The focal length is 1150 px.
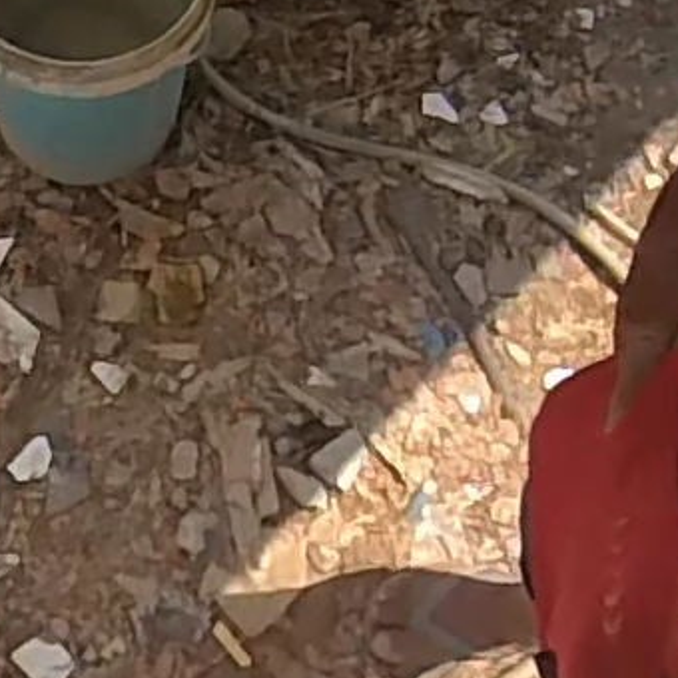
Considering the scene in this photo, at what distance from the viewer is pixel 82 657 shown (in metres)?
1.439

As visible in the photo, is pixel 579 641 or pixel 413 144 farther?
pixel 413 144

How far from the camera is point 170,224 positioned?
1.582 metres

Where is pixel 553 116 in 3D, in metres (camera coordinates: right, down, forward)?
(0.315, -0.332, 1.731)

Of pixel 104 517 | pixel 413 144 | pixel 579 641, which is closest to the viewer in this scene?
pixel 579 641

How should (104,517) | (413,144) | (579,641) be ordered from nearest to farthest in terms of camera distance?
(579,641)
(104,517)
(413,144)

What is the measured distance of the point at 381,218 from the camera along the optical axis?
1640mm

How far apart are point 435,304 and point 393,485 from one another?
0.253m

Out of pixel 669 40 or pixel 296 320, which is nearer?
pixel 296 320

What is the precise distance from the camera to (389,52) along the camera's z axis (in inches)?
67.26

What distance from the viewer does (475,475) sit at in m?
1.574

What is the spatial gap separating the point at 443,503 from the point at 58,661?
1.698 feet

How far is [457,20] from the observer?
174.4 cm

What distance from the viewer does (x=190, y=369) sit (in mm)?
1546

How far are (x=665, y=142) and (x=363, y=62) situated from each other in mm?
449

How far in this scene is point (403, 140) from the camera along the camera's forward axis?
1.685 meters

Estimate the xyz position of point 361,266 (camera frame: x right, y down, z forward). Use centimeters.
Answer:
(3.0, -10.3, 161.8)

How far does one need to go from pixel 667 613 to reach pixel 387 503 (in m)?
1.112

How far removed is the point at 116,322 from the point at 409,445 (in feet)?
1.375

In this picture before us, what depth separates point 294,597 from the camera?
4.940 ft

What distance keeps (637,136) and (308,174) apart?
1.618ft

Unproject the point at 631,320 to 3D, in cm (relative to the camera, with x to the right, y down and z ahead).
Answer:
(14.8, -1.3, 62.7)

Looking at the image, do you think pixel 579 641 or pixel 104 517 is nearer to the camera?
pixel 579 641
